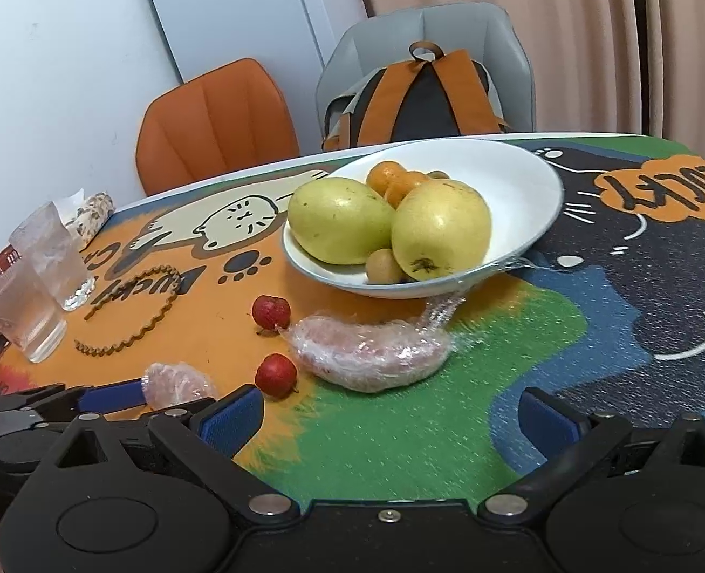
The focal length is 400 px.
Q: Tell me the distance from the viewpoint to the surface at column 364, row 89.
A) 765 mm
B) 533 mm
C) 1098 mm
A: A
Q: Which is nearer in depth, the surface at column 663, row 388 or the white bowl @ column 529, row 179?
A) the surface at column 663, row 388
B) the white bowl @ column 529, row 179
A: A
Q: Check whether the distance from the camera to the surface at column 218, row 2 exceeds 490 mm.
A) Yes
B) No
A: A
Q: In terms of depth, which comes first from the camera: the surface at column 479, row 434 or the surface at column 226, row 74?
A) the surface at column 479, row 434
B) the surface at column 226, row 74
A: A
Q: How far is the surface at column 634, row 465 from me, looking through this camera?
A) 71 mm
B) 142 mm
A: A
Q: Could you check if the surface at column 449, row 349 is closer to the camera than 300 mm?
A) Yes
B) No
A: A
